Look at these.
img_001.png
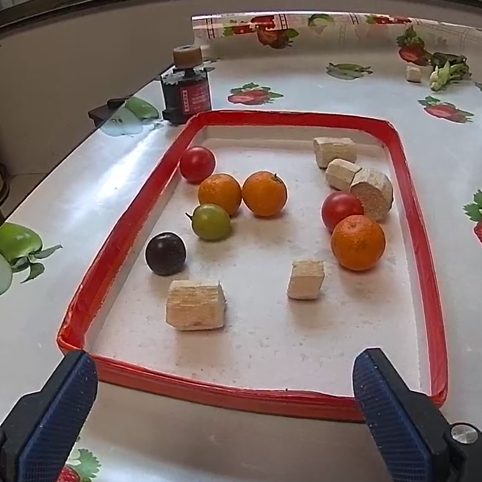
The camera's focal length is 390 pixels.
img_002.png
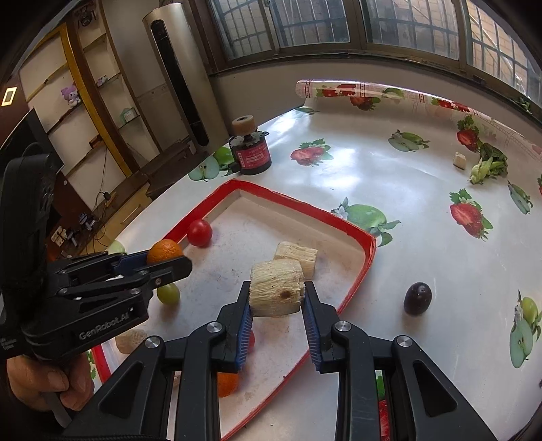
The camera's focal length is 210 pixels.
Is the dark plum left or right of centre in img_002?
right
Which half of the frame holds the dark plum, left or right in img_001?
left
